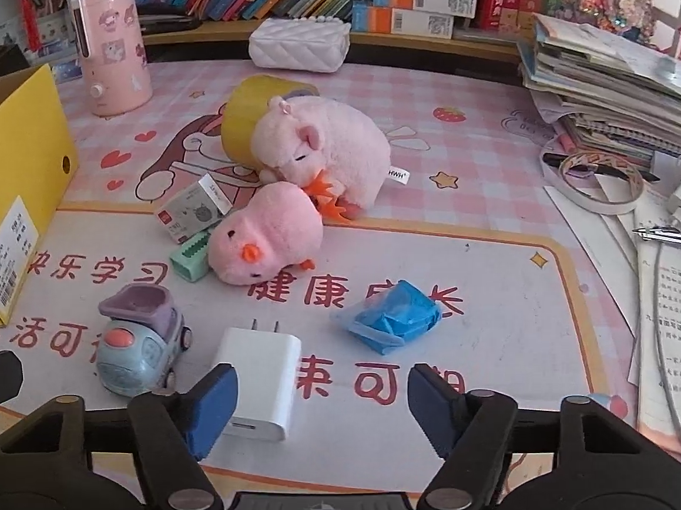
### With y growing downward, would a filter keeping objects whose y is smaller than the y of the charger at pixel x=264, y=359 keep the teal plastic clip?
Yes.

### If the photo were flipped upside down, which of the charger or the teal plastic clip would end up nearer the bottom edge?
The teal plastic clip.

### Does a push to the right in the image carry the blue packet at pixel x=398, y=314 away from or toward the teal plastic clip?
Away from.

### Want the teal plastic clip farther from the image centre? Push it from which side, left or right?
Right.

